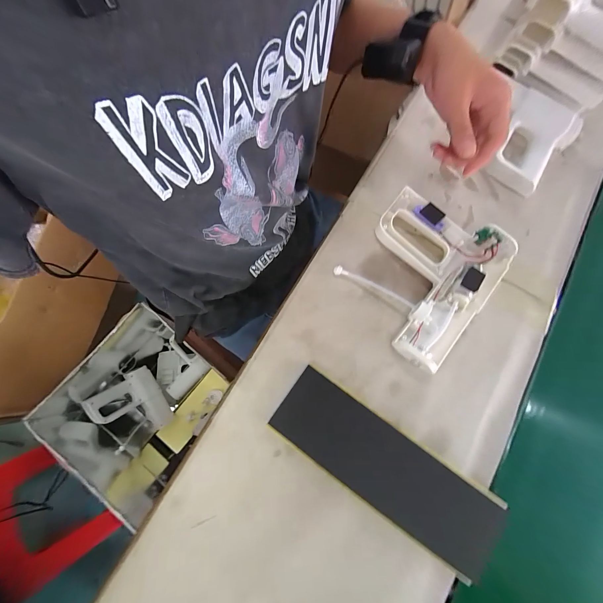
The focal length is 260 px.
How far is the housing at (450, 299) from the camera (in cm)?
36.7
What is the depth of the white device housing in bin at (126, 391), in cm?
81.1
